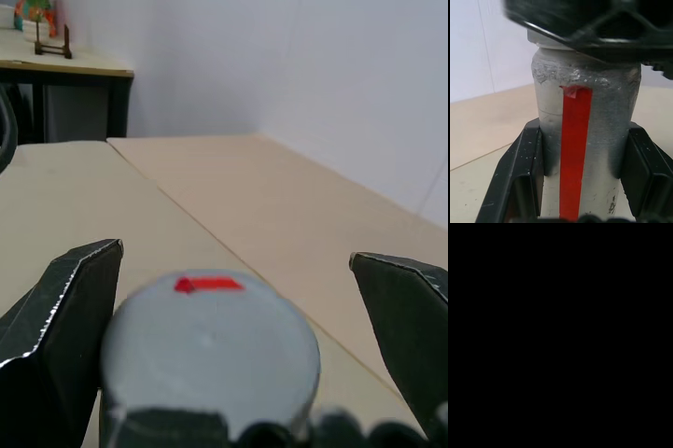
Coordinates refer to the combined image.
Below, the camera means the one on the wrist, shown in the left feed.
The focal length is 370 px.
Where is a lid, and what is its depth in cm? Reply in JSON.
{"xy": [209, 346], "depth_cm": 6.8}
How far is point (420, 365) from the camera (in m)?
0.07
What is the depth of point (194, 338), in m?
0.07
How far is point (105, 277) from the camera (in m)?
0.08
